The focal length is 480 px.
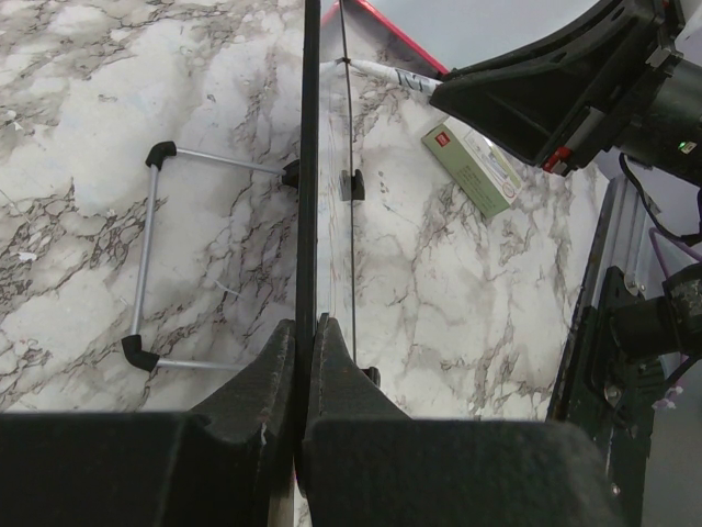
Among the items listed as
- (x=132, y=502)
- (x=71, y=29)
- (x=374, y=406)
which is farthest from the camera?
(x=71, y=29)

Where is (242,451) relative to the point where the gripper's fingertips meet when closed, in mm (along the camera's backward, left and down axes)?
(105, -3, -3)

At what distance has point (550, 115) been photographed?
0.950ft

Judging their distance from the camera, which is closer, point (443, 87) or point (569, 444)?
point (569, 444)

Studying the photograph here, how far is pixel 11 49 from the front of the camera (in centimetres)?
29.7

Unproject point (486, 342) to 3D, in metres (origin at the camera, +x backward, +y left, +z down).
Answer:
(-0.448, -0.126, 0.073)

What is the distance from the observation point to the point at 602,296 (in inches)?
22.76

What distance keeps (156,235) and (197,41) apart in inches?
7.17

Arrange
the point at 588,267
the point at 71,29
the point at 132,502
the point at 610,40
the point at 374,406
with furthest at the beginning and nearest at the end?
1. the point at 588,267
2. the point at 71,29
3. the point at 610,40
4. the point at 374,406
5. the point at 132,502

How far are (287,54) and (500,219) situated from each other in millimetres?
282

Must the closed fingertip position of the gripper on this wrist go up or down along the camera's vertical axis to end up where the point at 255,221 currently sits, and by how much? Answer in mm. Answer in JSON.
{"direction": "up", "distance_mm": 52}

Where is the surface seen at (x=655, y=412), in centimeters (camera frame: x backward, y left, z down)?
(-56.1, -35.4, 17.3)

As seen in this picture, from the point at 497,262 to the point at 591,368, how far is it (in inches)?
5.98

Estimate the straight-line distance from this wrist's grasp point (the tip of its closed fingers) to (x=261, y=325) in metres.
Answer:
0.185

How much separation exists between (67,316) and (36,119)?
0.130 m

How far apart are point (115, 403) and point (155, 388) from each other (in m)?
0.023

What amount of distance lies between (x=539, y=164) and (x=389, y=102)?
23.2 centimetres

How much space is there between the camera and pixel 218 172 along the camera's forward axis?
1.149 feet

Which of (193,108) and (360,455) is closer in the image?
(360,455)

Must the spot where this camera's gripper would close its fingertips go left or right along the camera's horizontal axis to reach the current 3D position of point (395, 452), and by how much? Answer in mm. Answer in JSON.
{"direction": "right", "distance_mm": 17}

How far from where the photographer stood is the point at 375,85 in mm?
494

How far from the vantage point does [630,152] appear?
28.6 cm

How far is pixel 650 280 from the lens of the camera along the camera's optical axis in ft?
2.221

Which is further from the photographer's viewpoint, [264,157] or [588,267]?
[588,267]

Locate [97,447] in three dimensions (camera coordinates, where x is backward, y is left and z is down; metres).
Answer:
(-0.033, 0.018, 0.013)

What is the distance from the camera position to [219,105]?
1.228 ft

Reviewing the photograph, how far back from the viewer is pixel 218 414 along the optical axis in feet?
0.248
